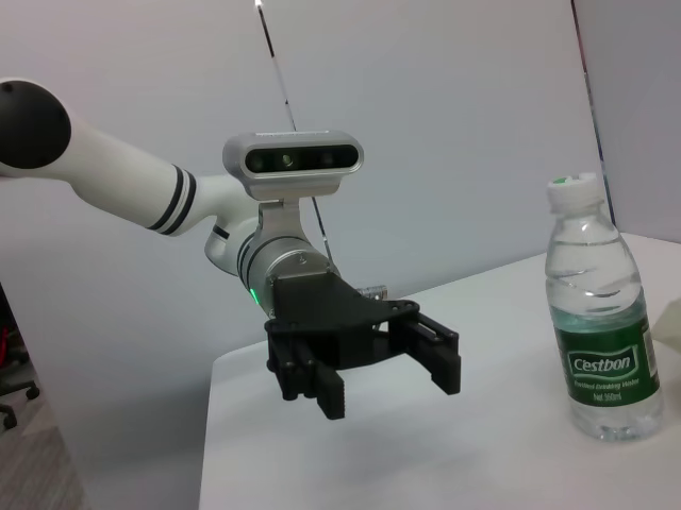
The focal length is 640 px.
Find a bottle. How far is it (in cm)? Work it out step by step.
Position in the image: (594, 291)
Opposite edges: (572, 178), (624, 440)
Apparent size = sqrt((624 - 572)**2 + (440 - 178)**2) = 267 px
Physical size ~ 17.6 cm
Depth = focal length * physical size / apparent size = 640 * 17.6 / 267 = 42.2 cm
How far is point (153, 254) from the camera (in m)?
0.81
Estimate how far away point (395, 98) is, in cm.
83.6
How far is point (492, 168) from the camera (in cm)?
87.5
